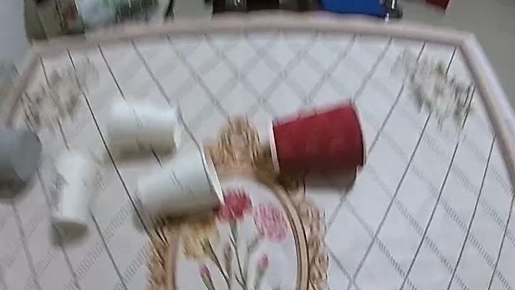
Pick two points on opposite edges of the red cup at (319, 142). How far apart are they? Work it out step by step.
True span ≈ 10.6 cm
Endpoints: (274, 152), (363, 134)
Apparent span = √((363 - 274)² + (152 - 134)²) = 91 px
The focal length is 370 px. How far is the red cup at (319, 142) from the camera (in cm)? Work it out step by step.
Depth = focal length × true span / apparent span = 370 × 10.6 / 91 = 43.1 cm
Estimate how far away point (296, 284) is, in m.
0.412
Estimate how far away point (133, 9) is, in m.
1.075
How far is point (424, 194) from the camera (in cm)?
46.8
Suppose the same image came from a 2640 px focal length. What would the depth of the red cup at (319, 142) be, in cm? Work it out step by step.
Depth = focal length × true span / apparent span = 2640 × 10.6 / 91 = 307.5 cm
